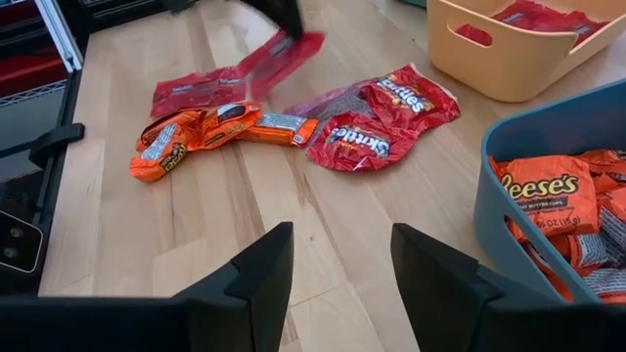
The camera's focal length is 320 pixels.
Estimate the position of the red packet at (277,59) with respect to the gripper's fingertips: three numbers x, y, z in mm, camera axes x right, y down, z forward.
Answer:
[-49, -144, 227]
